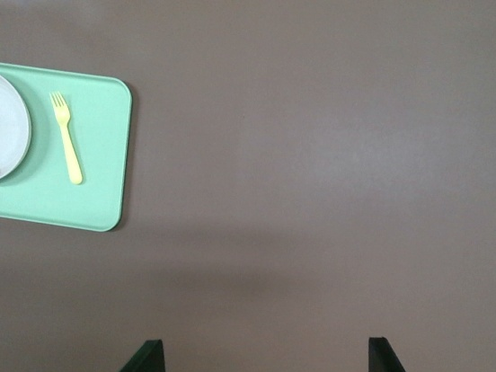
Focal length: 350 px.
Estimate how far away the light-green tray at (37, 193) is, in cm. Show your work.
True span ~ 26.8 cm
Edges: (52, 224), (67, 71)
Apparent span = sqrt((67 - 52)**2 + (224 - 71)**2) = 154 px
Distance from the camera = focal length * true span / apparent span = 350 * 26.8 / 154 = 60.9 cm
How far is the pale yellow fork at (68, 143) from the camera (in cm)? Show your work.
True span ~ 16.4 cm
Edges: (57, 91), (78, 183)
Apparent span = sqrt((78 - 57)**2 + (183 - 91)**2) = 94 px
Distance from the camera = focal length * true span / apparent span = 350 * 16.4 / 94 = 61.1 cm
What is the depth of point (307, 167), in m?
0.592
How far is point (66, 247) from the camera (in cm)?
62.5
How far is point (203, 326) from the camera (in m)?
0.623
